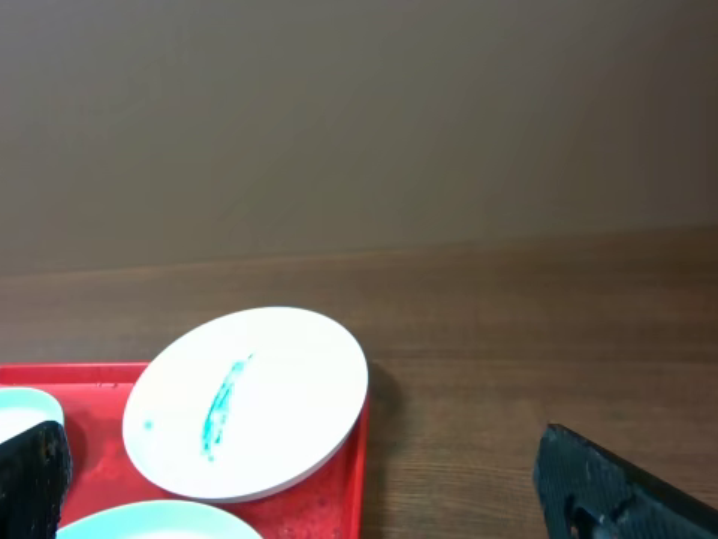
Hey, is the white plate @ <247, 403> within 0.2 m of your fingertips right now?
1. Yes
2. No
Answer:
2
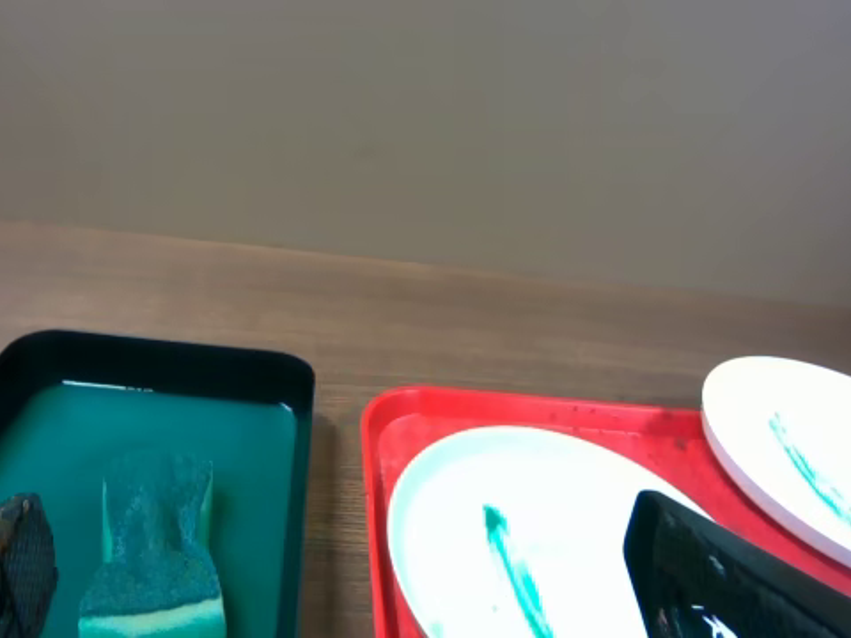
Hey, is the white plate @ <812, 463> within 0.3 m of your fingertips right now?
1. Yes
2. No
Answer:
2
